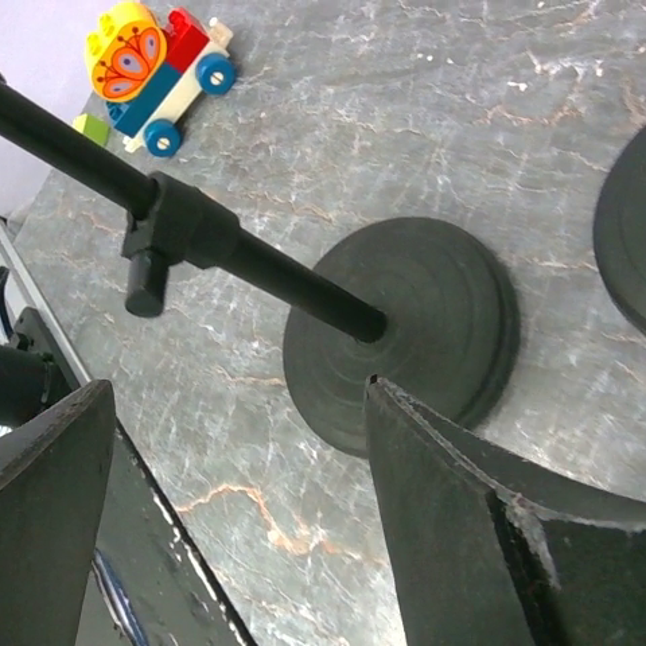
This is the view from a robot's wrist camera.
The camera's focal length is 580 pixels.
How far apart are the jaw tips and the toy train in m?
0.337 m
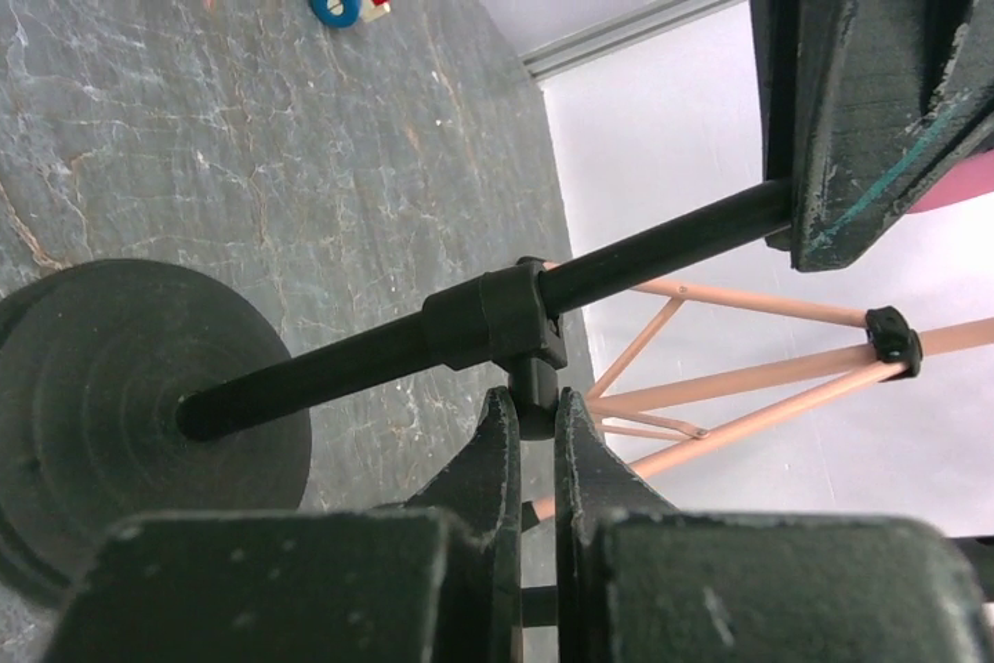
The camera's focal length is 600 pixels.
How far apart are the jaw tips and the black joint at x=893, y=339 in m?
0.376 m
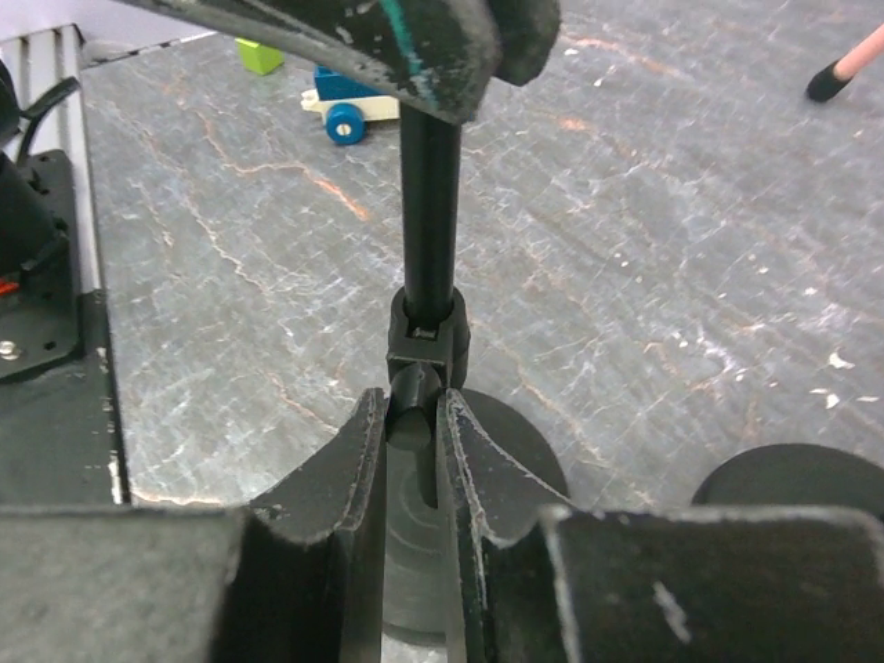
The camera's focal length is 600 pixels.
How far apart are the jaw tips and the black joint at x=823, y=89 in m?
0.428 m
